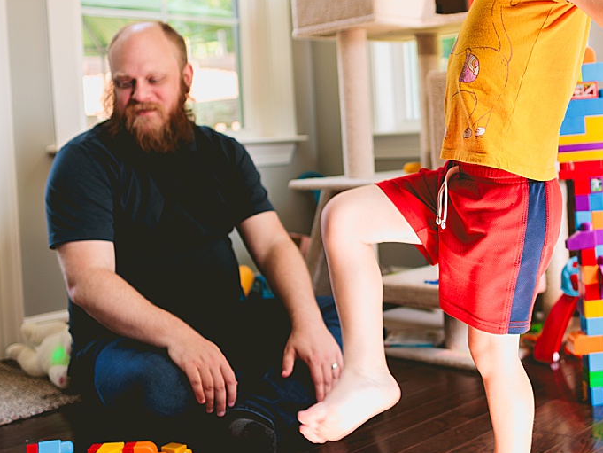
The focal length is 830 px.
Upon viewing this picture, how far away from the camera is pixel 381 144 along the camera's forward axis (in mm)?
3308

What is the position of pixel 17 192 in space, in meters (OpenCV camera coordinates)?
(-0.89, -0.11, 2.79)

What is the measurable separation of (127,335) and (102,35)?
1.58 metres

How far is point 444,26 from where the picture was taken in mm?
2453

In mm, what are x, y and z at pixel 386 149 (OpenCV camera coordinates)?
(340, -307, 3289)

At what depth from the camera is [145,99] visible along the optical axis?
1.91m

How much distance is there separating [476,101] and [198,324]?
0.93 m

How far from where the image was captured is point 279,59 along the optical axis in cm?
345

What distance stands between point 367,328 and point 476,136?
335mm

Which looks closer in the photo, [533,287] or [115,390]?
[533,287]

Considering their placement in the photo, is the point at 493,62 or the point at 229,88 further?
the point at 229,88

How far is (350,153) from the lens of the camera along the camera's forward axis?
8.58 ft

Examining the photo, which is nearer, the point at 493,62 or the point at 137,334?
the point at 493,62

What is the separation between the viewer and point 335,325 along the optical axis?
1.95 metres

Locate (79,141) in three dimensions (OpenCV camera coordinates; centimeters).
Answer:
(-48, -19, 191)

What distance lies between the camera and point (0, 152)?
8.97 ft

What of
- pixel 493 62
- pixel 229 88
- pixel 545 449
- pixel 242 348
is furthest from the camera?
pixel 229 88

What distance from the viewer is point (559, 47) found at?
1.20 metres

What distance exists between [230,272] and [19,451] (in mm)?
558

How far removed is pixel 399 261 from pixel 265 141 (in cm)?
73

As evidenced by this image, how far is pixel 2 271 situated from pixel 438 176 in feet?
6.05

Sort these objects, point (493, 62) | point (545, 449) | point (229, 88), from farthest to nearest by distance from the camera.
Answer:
point (229, 88), point (545, 449), point (493, 62)

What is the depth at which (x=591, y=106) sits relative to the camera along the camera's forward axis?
1754 mm
